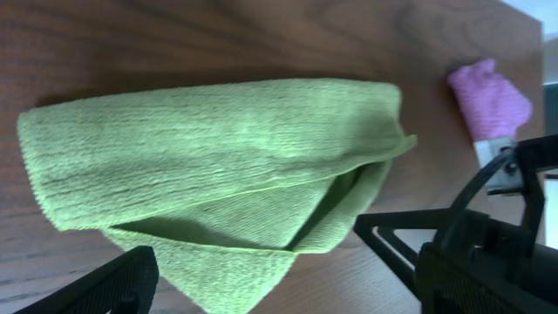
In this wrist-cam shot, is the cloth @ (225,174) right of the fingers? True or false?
false
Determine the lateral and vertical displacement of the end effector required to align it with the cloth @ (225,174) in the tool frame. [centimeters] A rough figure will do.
It's 4 cm to the left and 3 cm down in the gripper's frame.
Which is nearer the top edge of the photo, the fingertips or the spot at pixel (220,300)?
The fingertips are closer to the top edge than the spot at pixel (220,300).
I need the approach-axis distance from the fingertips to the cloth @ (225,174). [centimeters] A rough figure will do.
Around 11 cm to go.
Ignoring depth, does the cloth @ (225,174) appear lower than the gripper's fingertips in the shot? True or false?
False.
